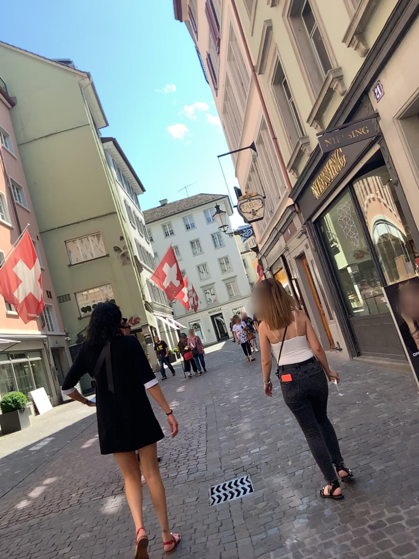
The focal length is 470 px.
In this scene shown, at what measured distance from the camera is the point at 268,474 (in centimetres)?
398

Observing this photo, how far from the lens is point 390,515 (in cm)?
268

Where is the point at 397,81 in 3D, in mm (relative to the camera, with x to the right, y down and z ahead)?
(1820, -1918, 4539)

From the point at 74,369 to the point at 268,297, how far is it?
1.44 meters

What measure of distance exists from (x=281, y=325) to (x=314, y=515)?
1.24 meters

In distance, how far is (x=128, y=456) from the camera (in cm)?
309

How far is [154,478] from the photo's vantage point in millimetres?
3152

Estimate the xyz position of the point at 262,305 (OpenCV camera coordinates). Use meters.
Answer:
(0.38, 0.20, 3.39)

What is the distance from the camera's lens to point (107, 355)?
3.12 meters

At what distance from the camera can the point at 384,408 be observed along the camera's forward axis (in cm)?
475

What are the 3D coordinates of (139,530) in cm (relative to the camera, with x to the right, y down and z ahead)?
(-46, 163, 301)

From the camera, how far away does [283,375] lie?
126 inches

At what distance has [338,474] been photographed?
3.17 m

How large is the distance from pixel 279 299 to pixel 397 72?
281cm

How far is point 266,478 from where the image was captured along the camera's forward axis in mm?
3889
